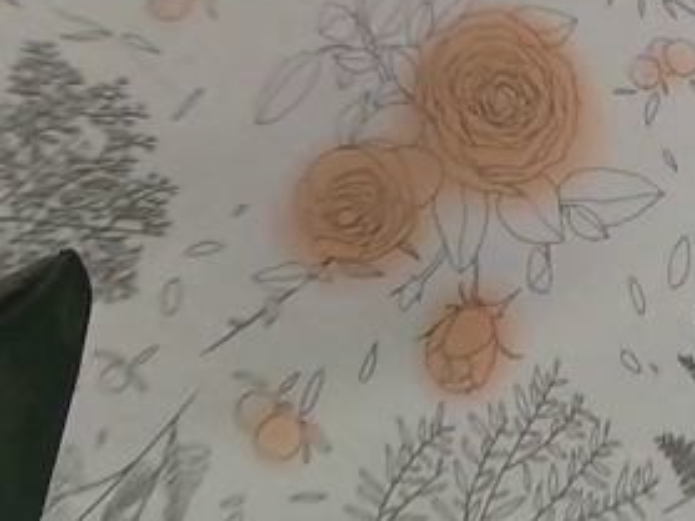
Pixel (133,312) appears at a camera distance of 213 mm.
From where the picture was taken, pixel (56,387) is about 143 mm away.
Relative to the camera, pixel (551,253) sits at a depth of 226 mm.
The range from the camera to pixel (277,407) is 216 mm.
